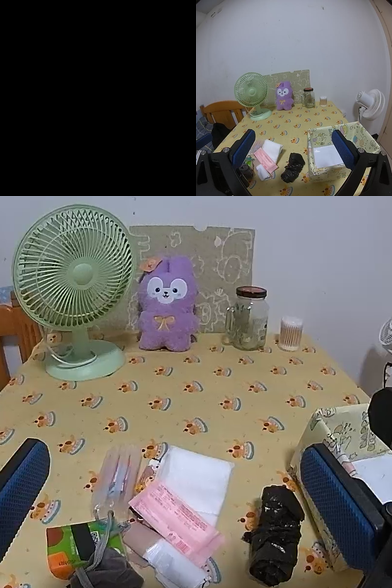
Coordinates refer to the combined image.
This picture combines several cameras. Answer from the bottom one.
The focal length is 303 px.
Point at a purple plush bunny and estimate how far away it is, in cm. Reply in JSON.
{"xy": [168, 305], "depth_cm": 66.3}
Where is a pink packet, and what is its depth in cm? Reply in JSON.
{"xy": [177, 522], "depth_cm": 25.0}
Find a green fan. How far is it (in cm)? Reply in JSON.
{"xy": [72, 286], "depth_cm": 45.0}
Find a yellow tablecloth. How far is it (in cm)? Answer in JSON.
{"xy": [196, 394], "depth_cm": 52.0}
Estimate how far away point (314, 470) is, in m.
0.095
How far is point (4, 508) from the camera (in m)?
0.071
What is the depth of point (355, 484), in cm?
7.6
